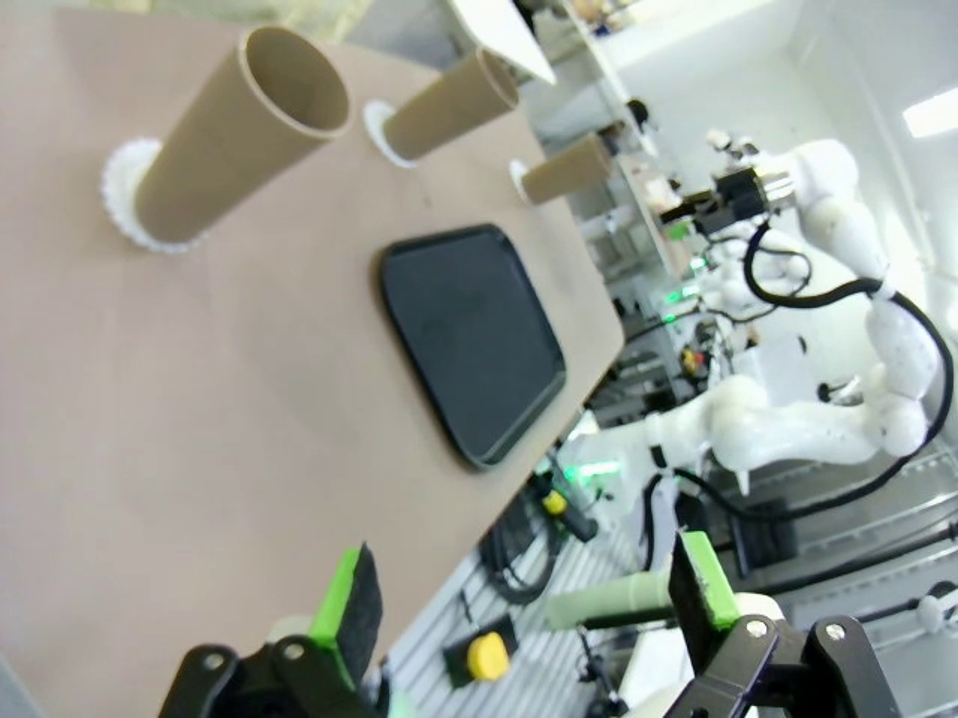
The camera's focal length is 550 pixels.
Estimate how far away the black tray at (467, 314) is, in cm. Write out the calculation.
True size ≈ 26.3 cm
Opposite edges: (430, 236), (523, 432)
Apparent size = √((523 - 430)² + (432 - 236)²) = 217 px
Depth = focal length × true size / apparent size = 550 × 26.3 / 217 = 66.7 cm
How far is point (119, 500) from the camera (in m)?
0.265
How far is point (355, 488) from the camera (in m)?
0.426
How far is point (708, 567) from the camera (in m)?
0.112
